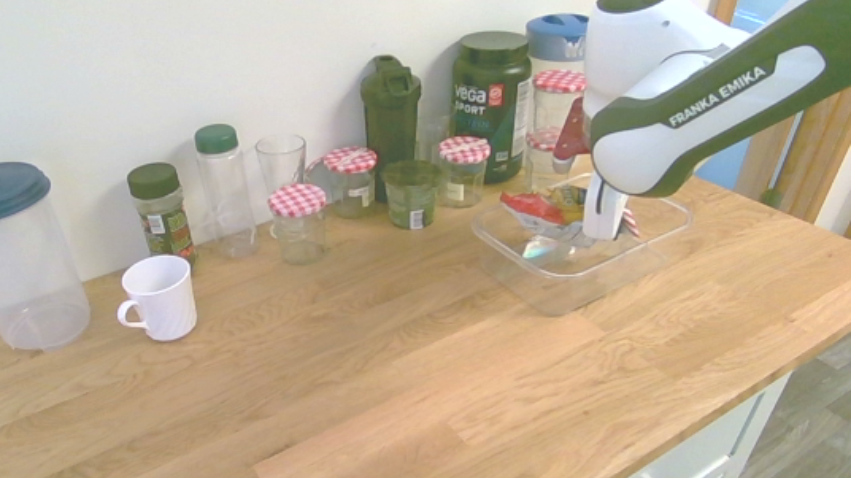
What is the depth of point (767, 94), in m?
0.42
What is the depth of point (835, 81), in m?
0.39
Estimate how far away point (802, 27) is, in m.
0.39
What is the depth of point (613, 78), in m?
0.61
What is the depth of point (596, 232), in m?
0.71
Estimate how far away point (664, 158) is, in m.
0.51
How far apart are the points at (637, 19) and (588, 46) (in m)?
0.06
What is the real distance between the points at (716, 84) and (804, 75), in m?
0.05
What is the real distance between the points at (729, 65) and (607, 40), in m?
0.17
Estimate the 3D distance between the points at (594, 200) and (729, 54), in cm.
25.4
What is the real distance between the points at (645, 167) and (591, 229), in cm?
18.5
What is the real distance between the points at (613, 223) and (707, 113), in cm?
23.3
